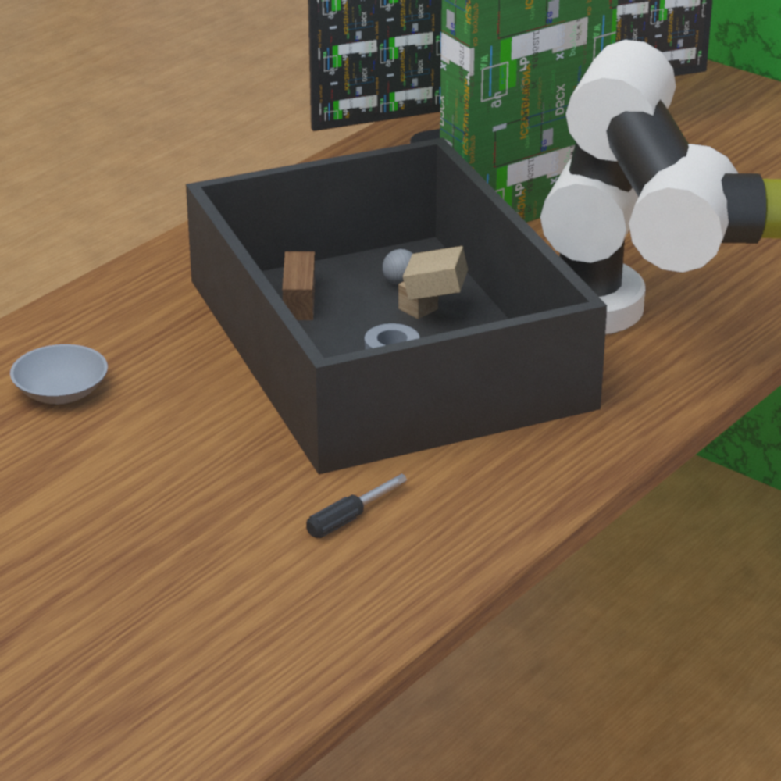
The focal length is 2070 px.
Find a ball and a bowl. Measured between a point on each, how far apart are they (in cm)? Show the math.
Ball: at (396, 265), depth ≈ 224.0 cm
Bowl: at (58, 372), depth ≈ 211.1 cm
Gap across the image ≈ 36.4 cm
Depth gap = 224.0 − 211.1 = 12.9 cm
Distance = √(gap across the image² + depth gap²) = √(36.4² + 12.9²) = 38.6 cm
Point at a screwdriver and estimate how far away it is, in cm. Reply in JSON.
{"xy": [347, 509], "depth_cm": 189.0}
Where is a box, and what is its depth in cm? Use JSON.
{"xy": [435, 272], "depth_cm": 214.6}
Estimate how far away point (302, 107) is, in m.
4.13
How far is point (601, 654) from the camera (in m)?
2.71
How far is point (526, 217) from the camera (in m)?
2.39
